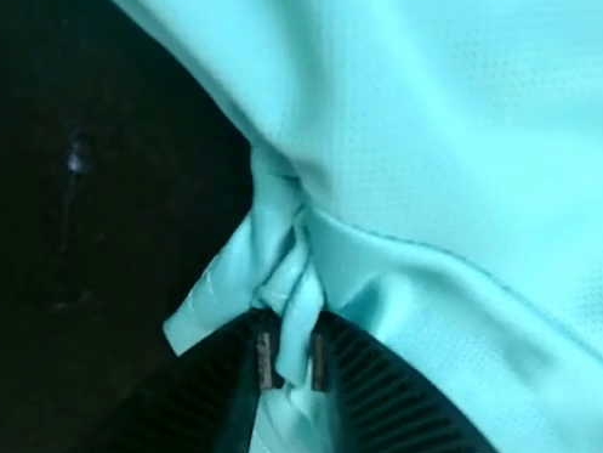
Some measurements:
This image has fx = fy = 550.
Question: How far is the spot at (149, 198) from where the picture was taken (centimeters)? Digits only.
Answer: 12.1

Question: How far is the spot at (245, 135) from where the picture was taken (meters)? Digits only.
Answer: 0.114

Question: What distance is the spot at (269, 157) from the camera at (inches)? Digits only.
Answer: 4.5

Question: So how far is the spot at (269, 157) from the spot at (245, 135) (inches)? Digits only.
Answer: 0.3

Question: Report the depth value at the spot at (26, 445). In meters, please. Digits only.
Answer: 0.151

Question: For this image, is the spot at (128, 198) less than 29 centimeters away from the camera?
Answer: Yes.

